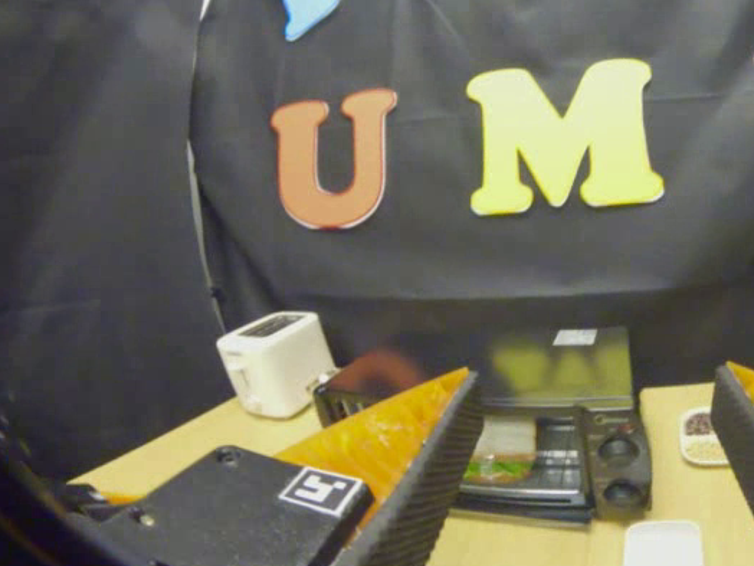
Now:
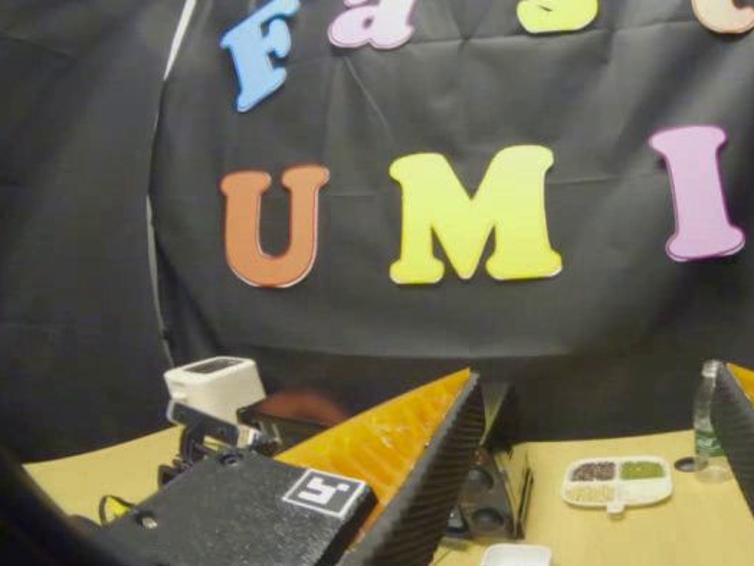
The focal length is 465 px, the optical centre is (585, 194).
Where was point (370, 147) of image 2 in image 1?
[443, 66]
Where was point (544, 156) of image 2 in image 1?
[641, 70]
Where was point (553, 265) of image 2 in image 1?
[654, 189]
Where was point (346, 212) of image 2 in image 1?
[418, 138]
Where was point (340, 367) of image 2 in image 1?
[417, 315]
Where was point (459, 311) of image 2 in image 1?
[550, 244]
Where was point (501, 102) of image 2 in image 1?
[589, 15]
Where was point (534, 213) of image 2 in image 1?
[632, 132]
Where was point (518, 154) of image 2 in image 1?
[612, 69]
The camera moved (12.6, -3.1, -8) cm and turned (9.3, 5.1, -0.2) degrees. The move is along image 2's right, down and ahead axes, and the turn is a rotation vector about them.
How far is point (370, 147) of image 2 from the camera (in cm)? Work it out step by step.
Match in image 1: (443, 66)
Lens distortion: too large to triangulate
Depth by eye ≈ 101.1 cm
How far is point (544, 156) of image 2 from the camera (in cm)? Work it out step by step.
Match in image 1: (641, 70)
Lens distortion: too large to triangulate
Depth by eye ≈ 104.6 cm
